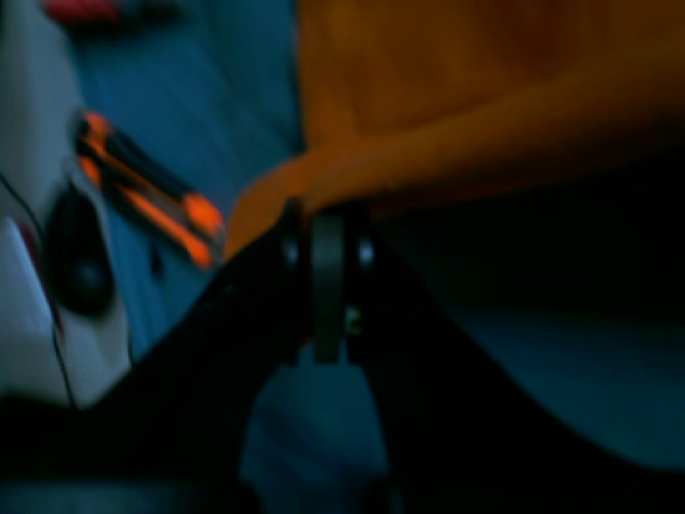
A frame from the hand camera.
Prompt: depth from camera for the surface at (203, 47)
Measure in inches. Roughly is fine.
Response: 8

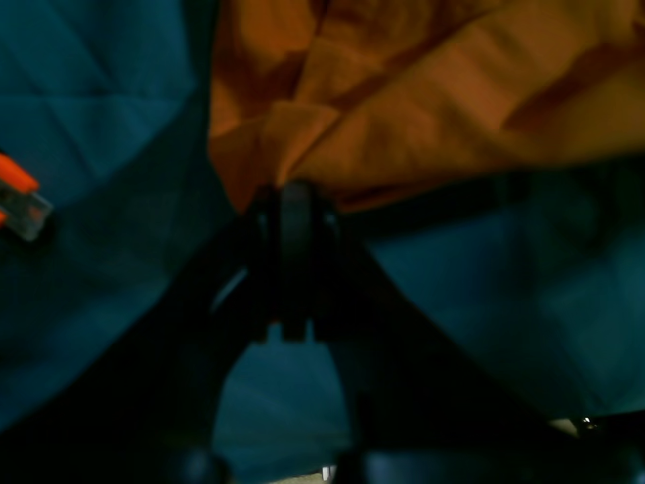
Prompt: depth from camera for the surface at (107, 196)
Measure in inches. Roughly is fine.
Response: 7

